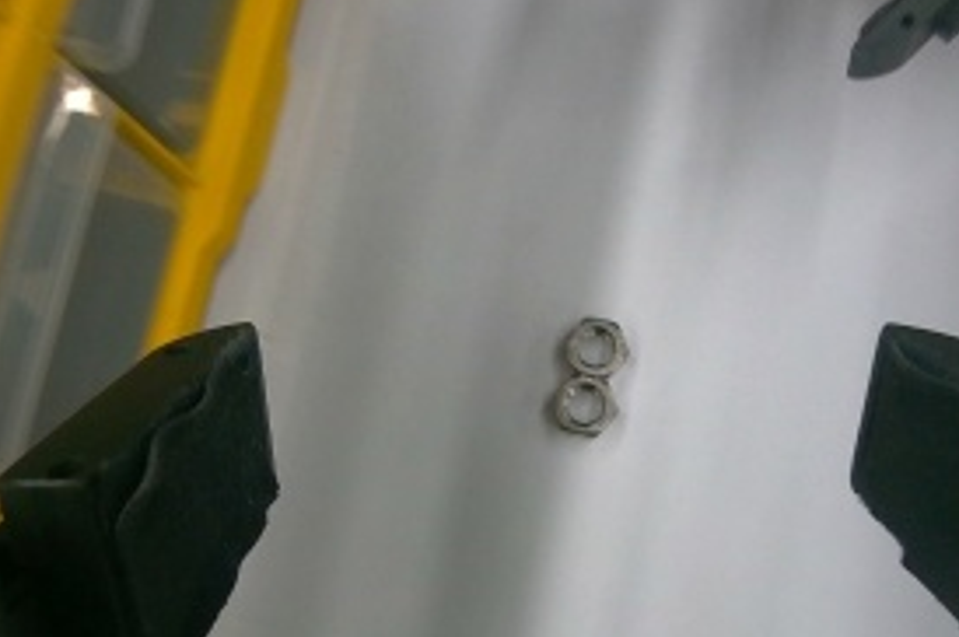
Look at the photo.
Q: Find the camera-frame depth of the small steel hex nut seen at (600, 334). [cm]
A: About 27.6 centimeters
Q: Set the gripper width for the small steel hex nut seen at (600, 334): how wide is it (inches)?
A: About 0.8 inches
